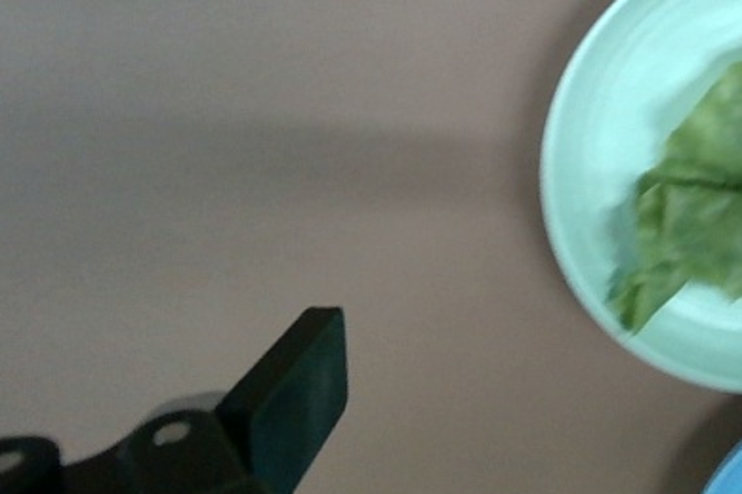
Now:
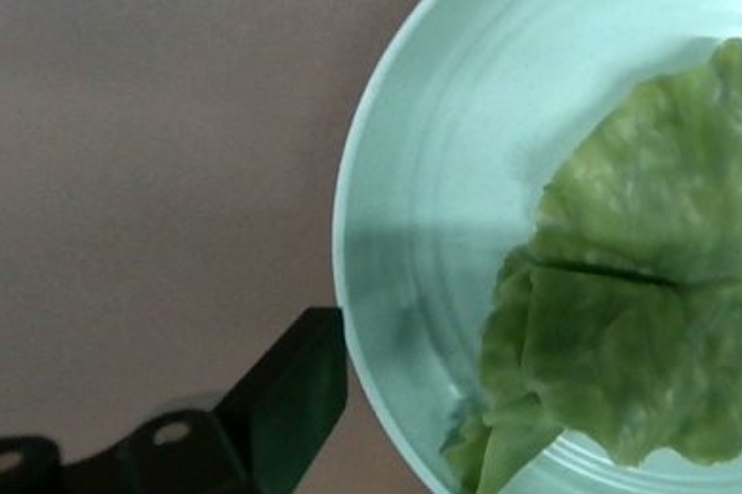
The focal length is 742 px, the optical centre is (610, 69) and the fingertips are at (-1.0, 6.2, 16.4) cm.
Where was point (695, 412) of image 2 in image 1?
out of view
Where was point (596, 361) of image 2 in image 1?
[707, 239]
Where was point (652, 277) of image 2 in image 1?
out of view
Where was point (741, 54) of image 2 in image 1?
out of view
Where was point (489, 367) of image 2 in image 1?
[637, 246]
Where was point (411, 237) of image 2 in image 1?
[584, 166]
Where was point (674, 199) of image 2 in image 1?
out of view
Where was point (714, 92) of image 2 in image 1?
out of view
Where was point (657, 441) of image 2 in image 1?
out of view
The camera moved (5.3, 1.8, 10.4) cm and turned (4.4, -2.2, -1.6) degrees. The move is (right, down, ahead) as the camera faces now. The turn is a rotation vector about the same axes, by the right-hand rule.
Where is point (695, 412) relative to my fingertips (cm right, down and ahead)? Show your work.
Match in image 1: out of view, so can't triangulate
Depth ~ 20.1 cm
Right of the camera = (x - centre x) * depth / focal length = (695 - 610) * 20.1 / 742 = 2.3 cm
Down from the camera = (y - centre y) * depth / focal length = (412 - 69) * 20.1 / 742 = 9.3 cm
Offset = (right, down, depth) - fingertips = (2.3, 9.3, 20.1) - (-1.0, 6.2, 16.4) = (3.3, 3.1, 3.7) cm
Between the fingers? no
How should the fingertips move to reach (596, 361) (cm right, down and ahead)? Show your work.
Match in image 1: (707, 239)
Lens distortion: small
Corrected for the turn = (707, 239) rotated by (-4.4, 2.2, 1.6) degrees = (733, 304)
Parallax in x = 733 - 596 = 137 px
Pixels from centre = 733 - 610 = 123 px
Depth = (focal length * move right - pixels from centre * move ahead) / parallax = (742 * 5.3 - 123 * 10.4) / 137 = (3932.6 - 1279.2) / 137 = 2653.4 / 137 = 19.4 cm
Right of the camera = (x - centre x) * depth / focal length = (596 - 610) * 19.4 / 742 = -0.4 cm
Down from the camera = (y - centre y) * depth / focal length = (361 - 69) * 19.4 / 742 = 7.6 cm
Offset = (right, down, depth) - fingertips = (-0.4, 7.6, 19.4) - (-1.0, 6.2, 16.4) = (0.6, 1.4, 3.0) cm
Between the fingers? no
